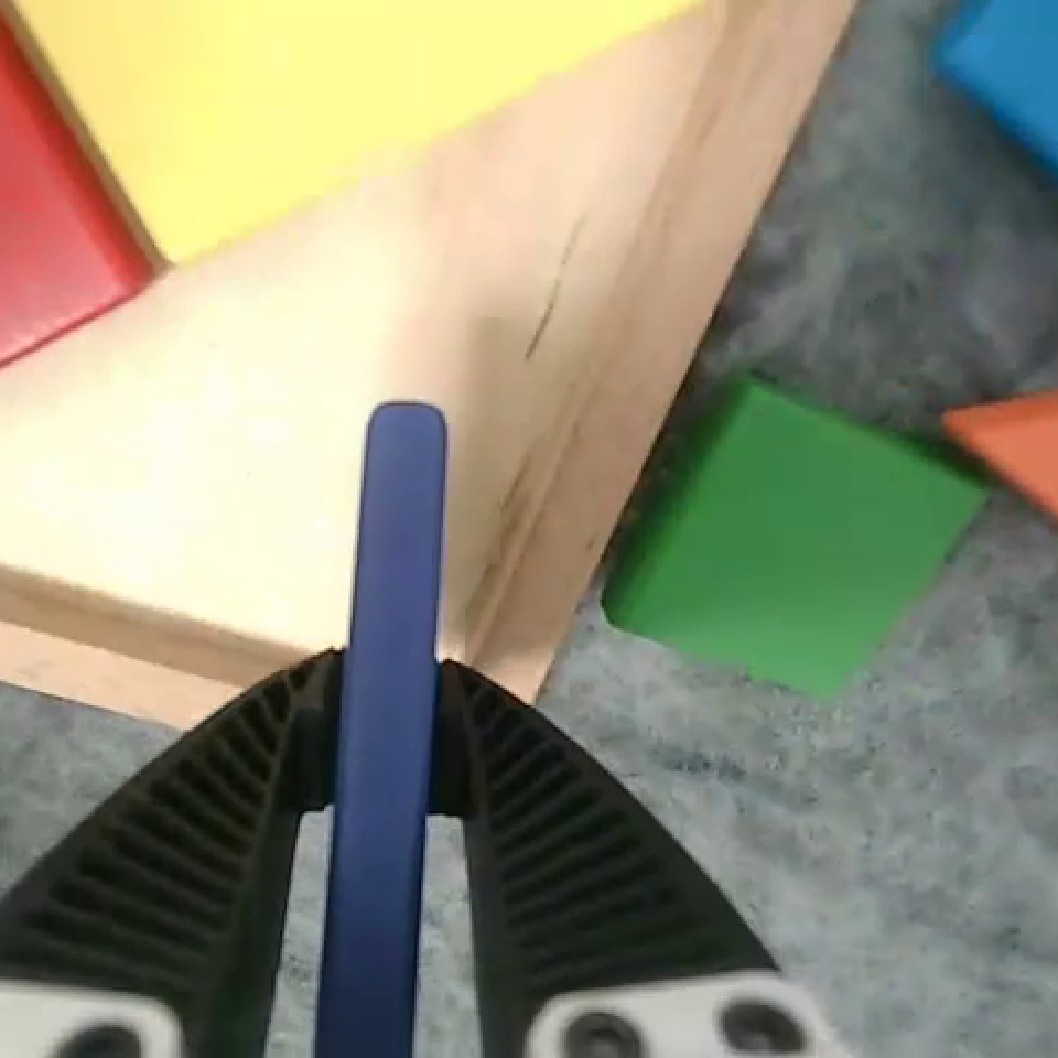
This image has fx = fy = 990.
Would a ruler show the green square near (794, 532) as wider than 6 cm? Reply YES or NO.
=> NO
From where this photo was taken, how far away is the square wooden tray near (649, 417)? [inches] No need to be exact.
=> 5 in
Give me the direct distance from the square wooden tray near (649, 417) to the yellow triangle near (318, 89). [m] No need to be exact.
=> 0.05 m
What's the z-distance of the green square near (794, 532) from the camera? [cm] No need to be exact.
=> 13 cm
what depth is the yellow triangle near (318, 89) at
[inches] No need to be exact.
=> 4 in
